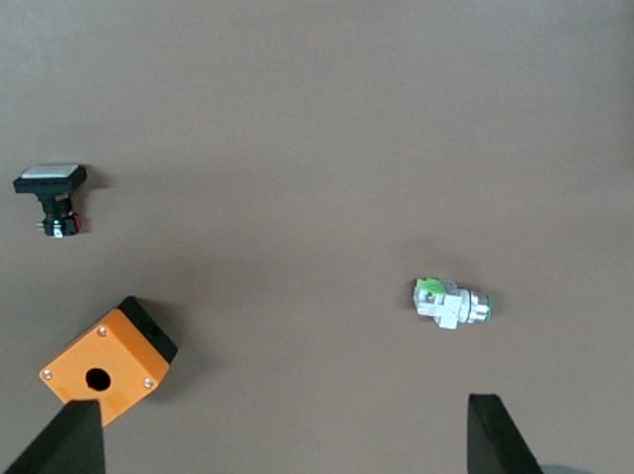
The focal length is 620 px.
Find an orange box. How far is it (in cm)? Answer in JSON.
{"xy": [107, 363], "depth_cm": 51.1}
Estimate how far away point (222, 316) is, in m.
0.57
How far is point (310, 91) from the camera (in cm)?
52.0
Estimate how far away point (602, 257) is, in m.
0.54
